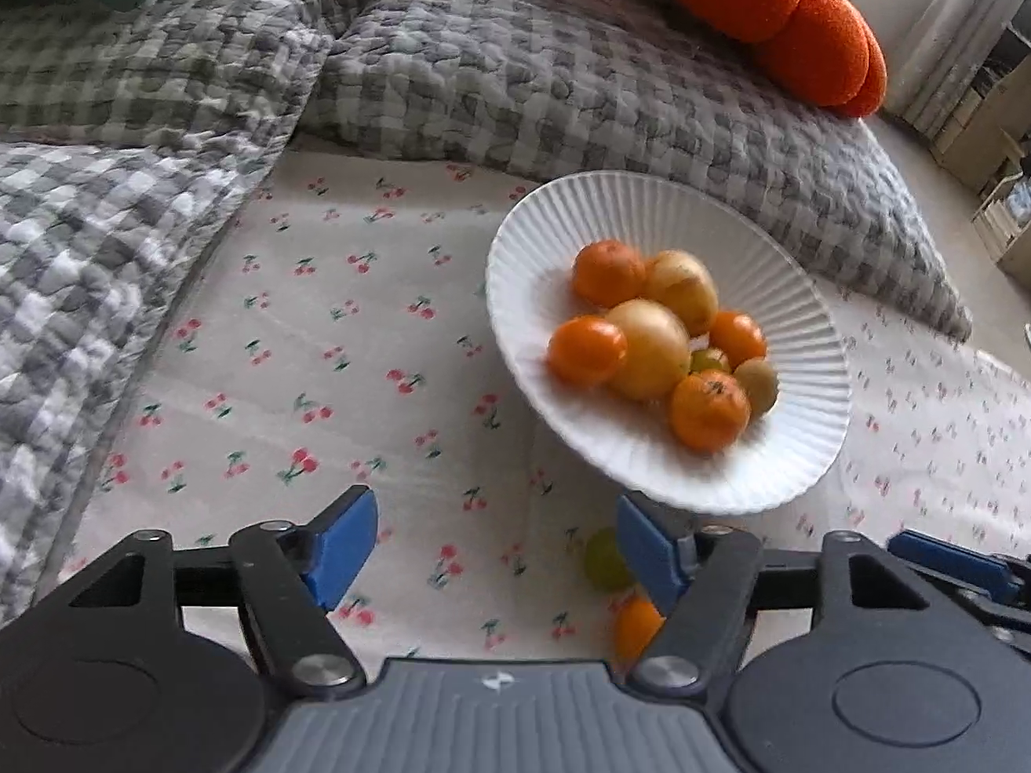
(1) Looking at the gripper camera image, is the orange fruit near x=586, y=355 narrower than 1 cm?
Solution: nope
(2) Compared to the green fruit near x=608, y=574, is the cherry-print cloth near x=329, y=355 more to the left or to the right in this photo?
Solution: left
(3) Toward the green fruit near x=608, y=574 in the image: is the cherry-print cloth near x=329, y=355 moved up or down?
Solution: down
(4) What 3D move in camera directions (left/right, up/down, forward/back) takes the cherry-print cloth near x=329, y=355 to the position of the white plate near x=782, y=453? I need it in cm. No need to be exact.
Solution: right by 22 cm, down by 5 cm, back by 1 cm
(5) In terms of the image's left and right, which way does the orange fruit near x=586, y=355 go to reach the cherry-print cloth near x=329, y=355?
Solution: left
